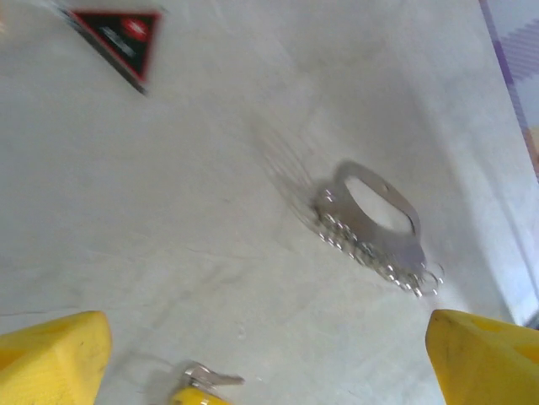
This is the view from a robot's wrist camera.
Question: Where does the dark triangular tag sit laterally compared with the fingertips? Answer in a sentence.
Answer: The left/right displacement of the dark triangular tag relative to the tool tip is 9.4 cm to the left.

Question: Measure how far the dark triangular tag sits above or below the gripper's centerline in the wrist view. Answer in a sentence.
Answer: Relative to where the jaws point in the wrist view, the dark triangular tag is 7.7 cm up.

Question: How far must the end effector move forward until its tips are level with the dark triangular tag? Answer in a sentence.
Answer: Counting only the direction the gripper points, the dark triangular tag is ahead of the jaw tips by 17.3 cm.

